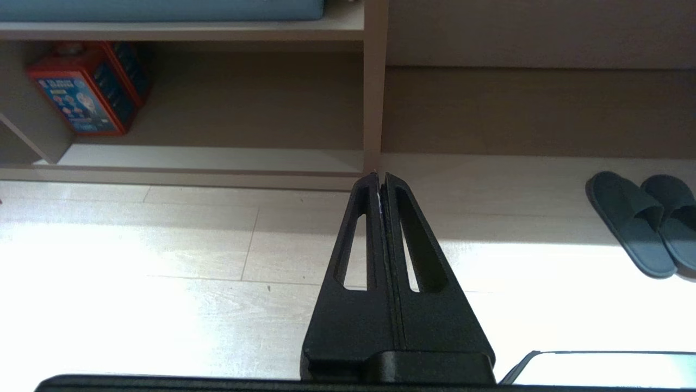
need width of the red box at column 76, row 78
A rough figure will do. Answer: 0.16 m.
